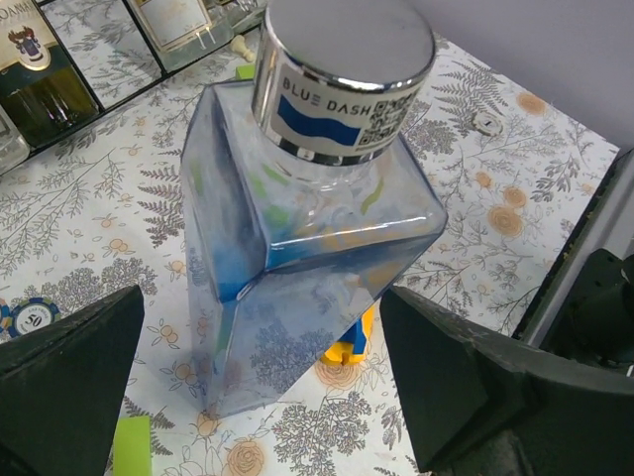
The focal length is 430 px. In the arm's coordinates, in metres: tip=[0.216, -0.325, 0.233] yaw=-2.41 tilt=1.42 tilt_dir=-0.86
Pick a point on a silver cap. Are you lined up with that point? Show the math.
Silver cap: pixel (345, 59)
Going straight down, the gripper lands at: (261, 296)
Offset right in the picture ≈ 0.002 m
Offset up in the picture ≈ 0.004 m
Picture right, in the arm's axes = (cos(yaw), sin(yaw)) = (cos(-2.41), sin(-2.41)) = (-0.744, -0.668)
Picture up, in the arm's axes = (-sin(yaw), cos(yaw)) = (0.668, -0.744)
Move = offset right × picture right + offset up × picture up = 0.002 × (-0.744, -0.668) + 0.004 × (0.668, -0.744) = (0.001, -0.004) m
New position = tip + move = (0.216, -0.325) + (0.001, -0.004) = (0.217, -0.329) m
Length of the move = √(0.001² + (-0.004)²) = 0.004 m
Lined up (within 0.02 m)? 0.004 < 0.02, so yes
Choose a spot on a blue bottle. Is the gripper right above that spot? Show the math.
Blue bottle: pixel (316, 215)
Going straight down, the gripper lands at: (261, 296)
Offset right in the picture ≈ 0.005 m
Offset up in the picture ≈ -0.005 m (measured parallel to the ground, though from here the point appears above the landing spot)
Picture right, in the arm's axes = (cos(yaw), sin(yaw)) = (cos(-2.41), sin(-2.41)) = (-0.744, -0.668)
Picture up, in the arm's axes = (-sin(yaw), cos(yaw)) = (0.668, -0.744)
Move = offset right × picture right + offset up × picture up = 0.005 × (-0.744, -0.668) + (-0.005) × (0.668, -0.744) = (-0.007, 0.000) m
New position = tip + move = (0.216, -0.325) + (-0.007, 0.000) = (0.209, -0.325) m
Length of the move = √((-0.007)² + 0.000²) = 0.007 m
Lined up (within 0.02 m)? 0.007 < 0.02, so yes
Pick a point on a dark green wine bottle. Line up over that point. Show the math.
Dark green wine bottle: pixel (7, 39)
Going straight down, the gripper lands at: (261, 296)
Offset right in the picture ≈ -0.197 m
Offset up in the picture ≈ 0.259 m
Picture right, in the arm's axes = (cos(yaw), sin(yaw)) = (cos(-2.41), sin(-2.41)) = (-0.744, -0.668)
Picture up, in the arm's axes = (-sin(yaw), cos(yaw)) = (0.668, -0.744)
Move = offset right × picture right + offset up × picture up = -0.197 × (-0.744, -0.668) + 0.259 × (0.668, -0.744) = (0.320, -0.061) m
New position = tip + move = (0.216, -0.325) + (0.320, -0.061) = (0.536, -0.386) m
Length of the move = √(0.320² + (-0.061)²) = 0.326 m
Already lined up (within 0.02 m)? 0.326 ≥ 0.02, so no
